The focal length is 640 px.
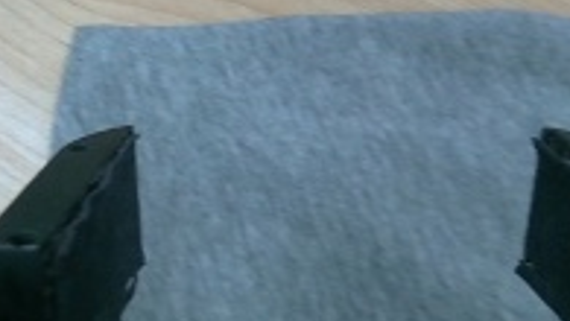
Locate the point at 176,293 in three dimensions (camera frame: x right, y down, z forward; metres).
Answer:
(-0.024, 0.030, 0.143)

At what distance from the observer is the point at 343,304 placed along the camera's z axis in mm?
141

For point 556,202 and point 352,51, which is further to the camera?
point 352,51

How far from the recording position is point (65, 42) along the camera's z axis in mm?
172

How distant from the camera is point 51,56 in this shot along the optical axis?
16.9cm

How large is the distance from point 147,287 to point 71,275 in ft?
0.236

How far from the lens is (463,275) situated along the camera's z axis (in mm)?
145

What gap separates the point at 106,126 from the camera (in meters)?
0.157

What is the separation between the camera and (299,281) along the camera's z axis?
5.64 inches

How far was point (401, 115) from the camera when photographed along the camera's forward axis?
0.530 ft

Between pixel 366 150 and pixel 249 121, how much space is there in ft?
0.098

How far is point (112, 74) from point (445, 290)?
0.318 ft

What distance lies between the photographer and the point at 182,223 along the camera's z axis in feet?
0.489

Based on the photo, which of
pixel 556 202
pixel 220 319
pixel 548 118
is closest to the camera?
pixel 556 202

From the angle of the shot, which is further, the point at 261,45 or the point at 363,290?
the point at 261,45

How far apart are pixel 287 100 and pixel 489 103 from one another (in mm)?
52

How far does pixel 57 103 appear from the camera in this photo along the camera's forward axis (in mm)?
161

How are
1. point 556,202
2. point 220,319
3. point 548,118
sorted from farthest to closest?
point 548,118
point 220,319
point 556,202

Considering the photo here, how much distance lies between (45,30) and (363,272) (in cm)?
10.8

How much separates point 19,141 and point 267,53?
2.64 inches

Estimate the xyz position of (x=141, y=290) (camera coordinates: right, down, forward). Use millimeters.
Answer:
(-32, 29, 142)

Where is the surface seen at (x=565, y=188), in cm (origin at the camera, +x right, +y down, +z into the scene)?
(4.0, 0.4, 9.1)
